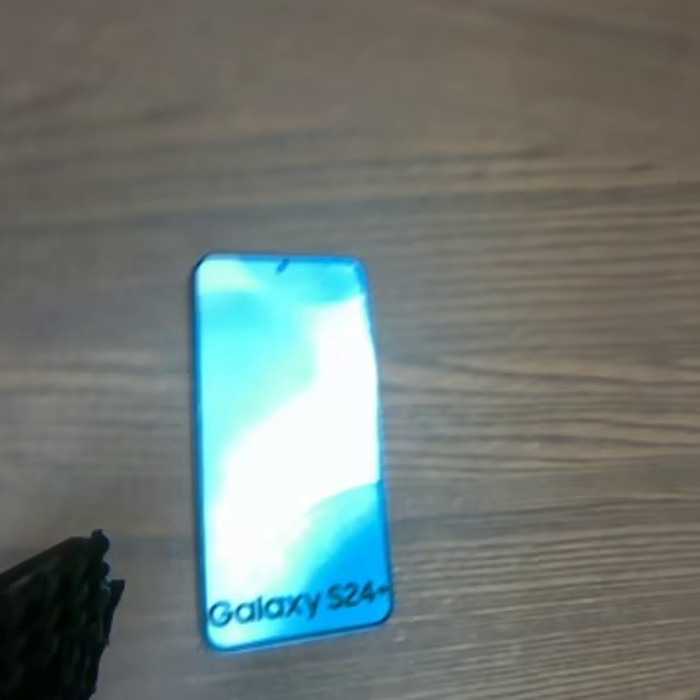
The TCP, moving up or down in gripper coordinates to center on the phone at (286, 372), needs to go 5.3 centimeters down.
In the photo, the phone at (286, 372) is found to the left of the gripper.
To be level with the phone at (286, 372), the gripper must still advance 16.4 centimeters.
